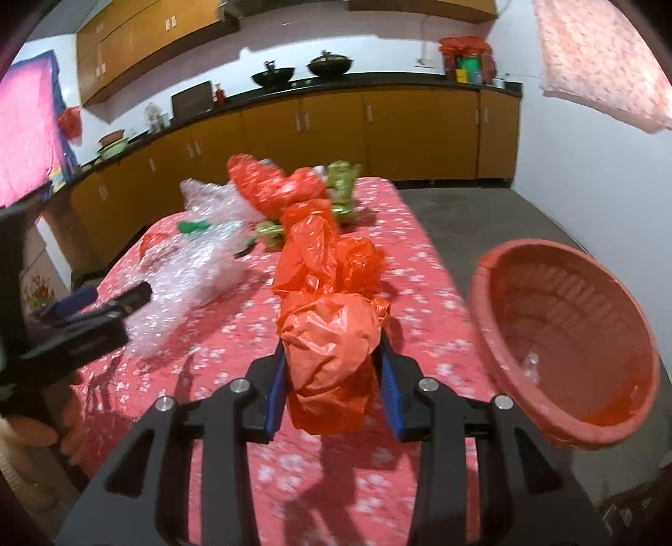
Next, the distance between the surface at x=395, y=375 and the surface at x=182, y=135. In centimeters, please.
193.2 cm
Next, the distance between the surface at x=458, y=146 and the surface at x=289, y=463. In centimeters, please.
187.5 cm
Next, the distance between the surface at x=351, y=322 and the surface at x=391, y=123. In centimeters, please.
164.9 cm
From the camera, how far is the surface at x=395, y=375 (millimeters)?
83 mm
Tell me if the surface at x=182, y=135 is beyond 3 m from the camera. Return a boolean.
false
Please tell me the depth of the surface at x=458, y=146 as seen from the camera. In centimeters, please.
146.3 cm
